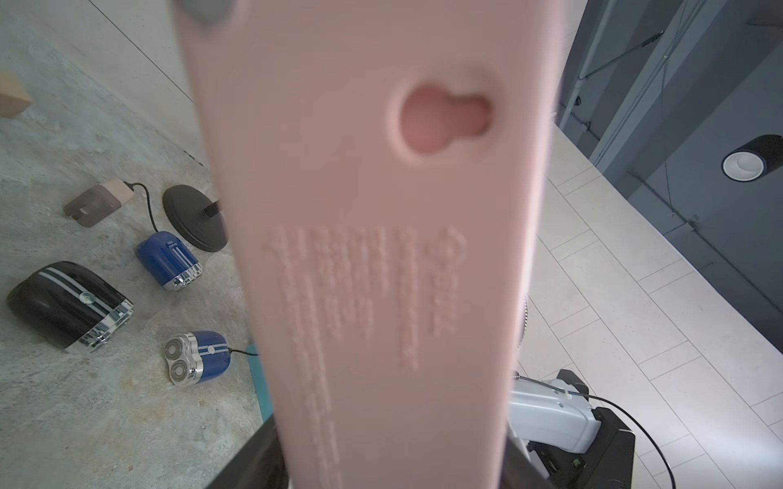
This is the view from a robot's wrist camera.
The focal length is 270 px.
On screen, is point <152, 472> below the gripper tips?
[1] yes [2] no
1
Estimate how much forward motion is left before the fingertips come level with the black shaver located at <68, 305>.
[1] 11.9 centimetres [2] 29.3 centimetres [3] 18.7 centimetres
1
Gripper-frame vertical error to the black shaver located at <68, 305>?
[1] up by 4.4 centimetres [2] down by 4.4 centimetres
2
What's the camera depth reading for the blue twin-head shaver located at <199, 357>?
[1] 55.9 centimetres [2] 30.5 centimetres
2
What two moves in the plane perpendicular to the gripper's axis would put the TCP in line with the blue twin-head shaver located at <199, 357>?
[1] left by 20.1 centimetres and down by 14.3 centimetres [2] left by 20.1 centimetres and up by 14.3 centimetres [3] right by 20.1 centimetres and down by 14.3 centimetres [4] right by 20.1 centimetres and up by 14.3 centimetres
1
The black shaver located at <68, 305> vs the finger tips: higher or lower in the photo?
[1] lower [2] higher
2
